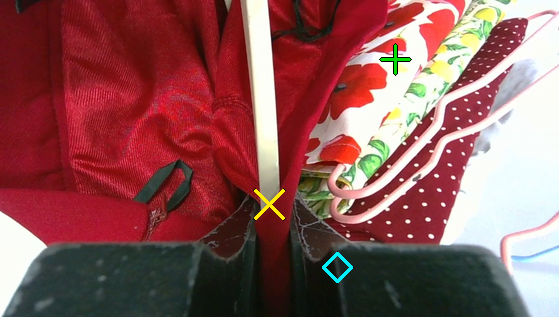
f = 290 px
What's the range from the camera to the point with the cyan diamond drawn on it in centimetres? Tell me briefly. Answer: The point with the cyan diamond drawn on it sits about 3.3 centimeters away.
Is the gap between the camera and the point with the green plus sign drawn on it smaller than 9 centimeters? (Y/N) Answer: N
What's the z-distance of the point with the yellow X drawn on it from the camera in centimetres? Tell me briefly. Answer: Around 9.1 centimeters.
